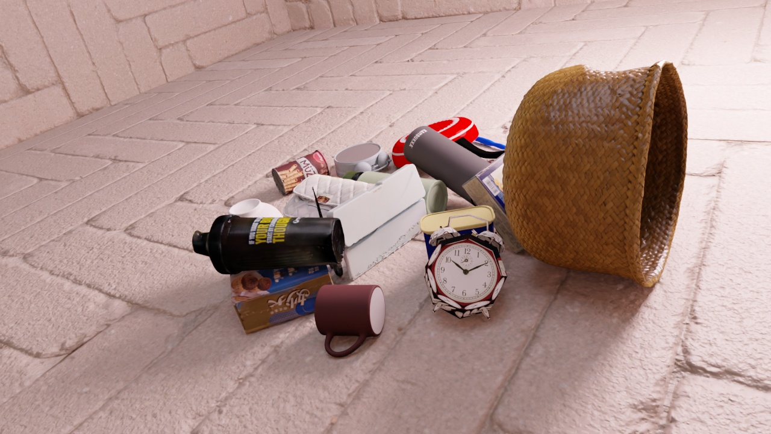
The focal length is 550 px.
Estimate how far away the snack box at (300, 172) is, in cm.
130.2
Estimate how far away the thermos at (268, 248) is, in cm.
86.0
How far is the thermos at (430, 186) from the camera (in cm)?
110.9
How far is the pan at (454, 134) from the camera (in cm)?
122.5
